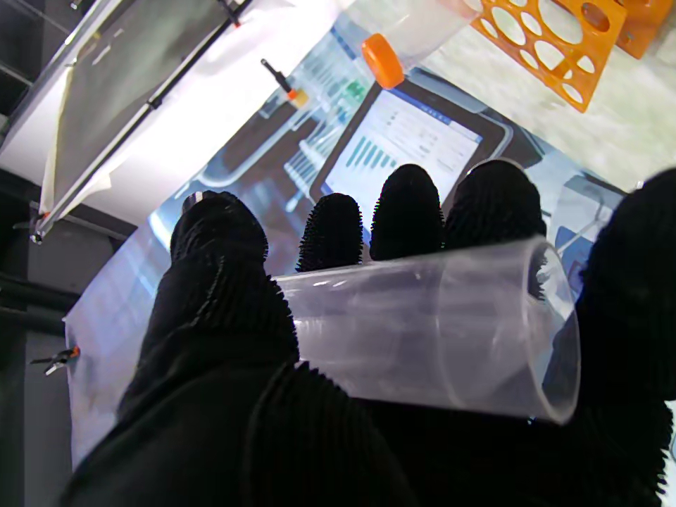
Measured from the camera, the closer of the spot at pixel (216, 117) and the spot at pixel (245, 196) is the spot at pixel (245, 196).
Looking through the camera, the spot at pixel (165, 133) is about 1.42 m away.
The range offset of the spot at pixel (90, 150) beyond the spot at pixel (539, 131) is 1.01 m.
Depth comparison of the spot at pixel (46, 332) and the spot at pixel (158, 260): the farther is the spot at pixel (46, 332).
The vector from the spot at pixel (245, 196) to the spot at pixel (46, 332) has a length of 2.76 m.
